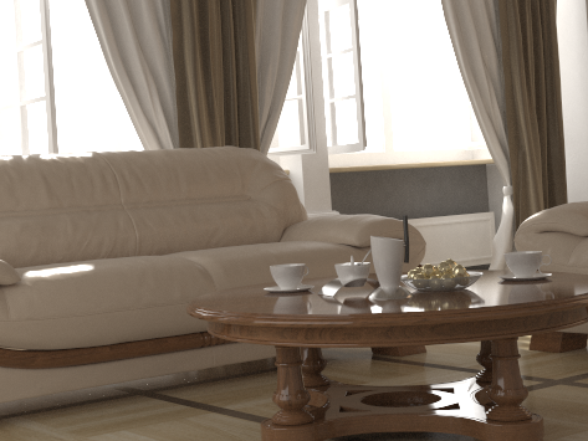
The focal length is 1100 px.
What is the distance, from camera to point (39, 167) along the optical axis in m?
4.20

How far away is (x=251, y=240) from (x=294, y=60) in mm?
1583

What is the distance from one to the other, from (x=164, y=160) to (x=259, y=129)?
110 centimetres

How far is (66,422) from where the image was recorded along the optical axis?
3.44 m

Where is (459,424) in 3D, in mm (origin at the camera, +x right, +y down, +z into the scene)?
(416, 518, 2890)

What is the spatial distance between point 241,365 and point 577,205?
1440mm

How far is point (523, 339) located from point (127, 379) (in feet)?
6.04

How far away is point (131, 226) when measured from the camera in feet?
14.0

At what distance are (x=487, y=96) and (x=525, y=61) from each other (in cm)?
34

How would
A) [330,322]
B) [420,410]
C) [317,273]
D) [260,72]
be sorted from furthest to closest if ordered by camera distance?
[260,72] → [317,273] → [420,410] → [330,322]

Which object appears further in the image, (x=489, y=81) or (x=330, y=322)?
(x=489, y=81)

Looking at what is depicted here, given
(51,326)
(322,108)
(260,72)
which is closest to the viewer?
(51,326)

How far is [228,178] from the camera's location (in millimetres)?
4683

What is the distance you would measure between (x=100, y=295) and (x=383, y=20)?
14.3ft

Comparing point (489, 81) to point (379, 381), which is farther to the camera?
point (489, 81)

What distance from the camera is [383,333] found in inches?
103

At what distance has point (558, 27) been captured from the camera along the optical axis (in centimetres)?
731

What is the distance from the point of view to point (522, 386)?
2.84 metres

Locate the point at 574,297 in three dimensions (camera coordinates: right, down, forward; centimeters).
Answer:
(67, 18, 274)

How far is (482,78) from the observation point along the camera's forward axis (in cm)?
678

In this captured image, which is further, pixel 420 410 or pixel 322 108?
pixel 322 108

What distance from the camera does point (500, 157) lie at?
6.88 metres

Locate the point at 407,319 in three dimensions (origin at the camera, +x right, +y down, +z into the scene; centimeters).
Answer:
(25, 23, 257)
